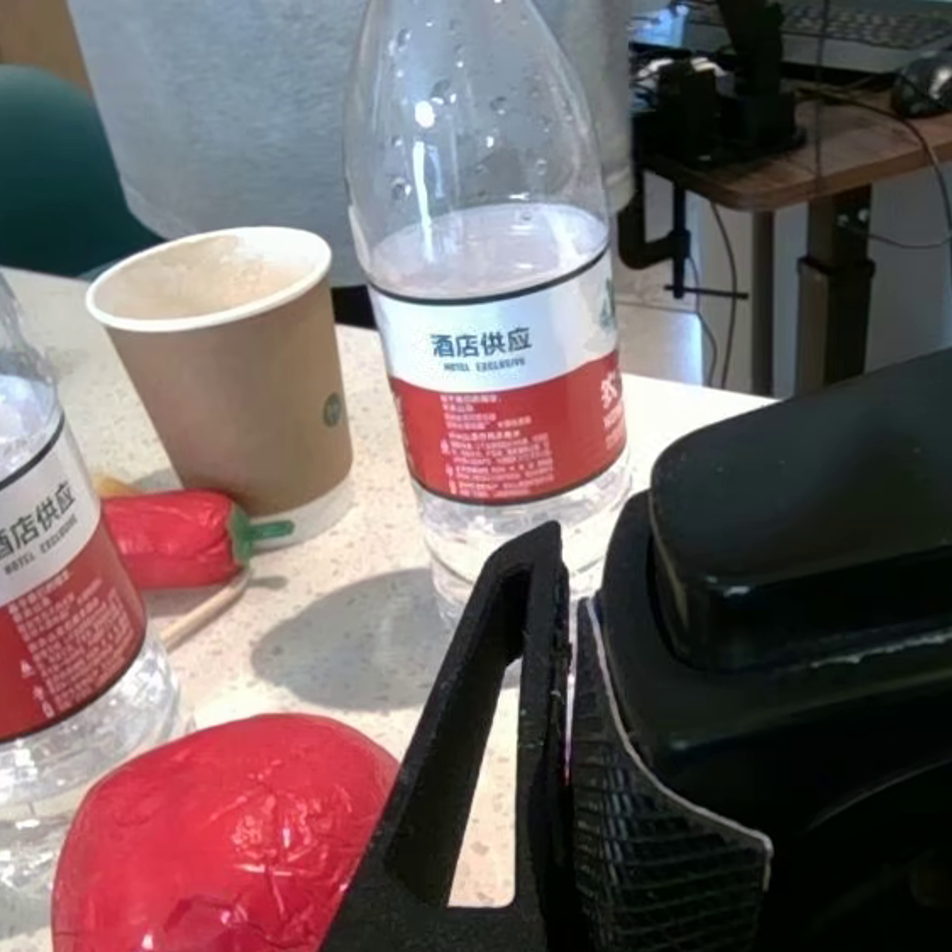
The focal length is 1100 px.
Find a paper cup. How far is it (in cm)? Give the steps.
Location: (234, 366)
Edge pixels: (141, 401), (341, 377)
Apparent size = √((341 − 141)² + (401 − 377)²) = 201 px
Real size ≈ 6.6 cm
Distance from the camera = focal length × real size / apparent size = 1100 × 6.6 / 201 = 36.1 cm
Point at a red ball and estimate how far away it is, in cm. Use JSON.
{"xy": [212, 898], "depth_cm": 19.9}
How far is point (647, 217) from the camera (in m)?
0.963
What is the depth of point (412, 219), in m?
0.255
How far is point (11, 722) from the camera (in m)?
0.239
